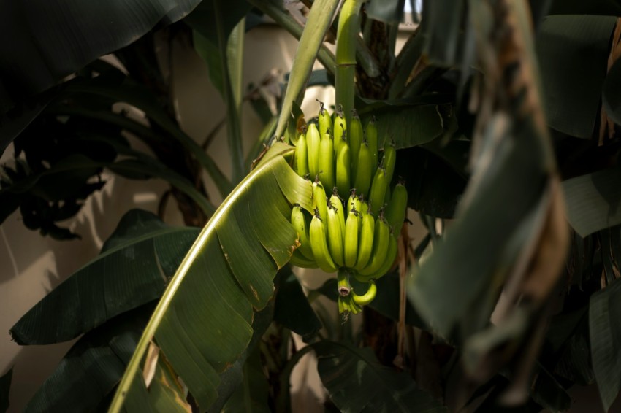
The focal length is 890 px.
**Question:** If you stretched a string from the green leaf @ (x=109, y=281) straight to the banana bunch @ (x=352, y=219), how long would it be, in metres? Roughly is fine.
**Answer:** 0.7 meters

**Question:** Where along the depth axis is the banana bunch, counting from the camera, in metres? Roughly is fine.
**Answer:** 1.8 meters

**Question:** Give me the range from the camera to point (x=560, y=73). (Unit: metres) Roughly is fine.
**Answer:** 2.0 meters

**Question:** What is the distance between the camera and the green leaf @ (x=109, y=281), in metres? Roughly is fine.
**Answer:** 2.2 meters

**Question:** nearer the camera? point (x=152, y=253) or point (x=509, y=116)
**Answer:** point (x=509, y=116)

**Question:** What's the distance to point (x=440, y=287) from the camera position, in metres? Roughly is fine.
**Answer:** 1.2 meters

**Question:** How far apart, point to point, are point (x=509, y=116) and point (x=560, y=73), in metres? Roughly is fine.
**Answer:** 0.9 meters

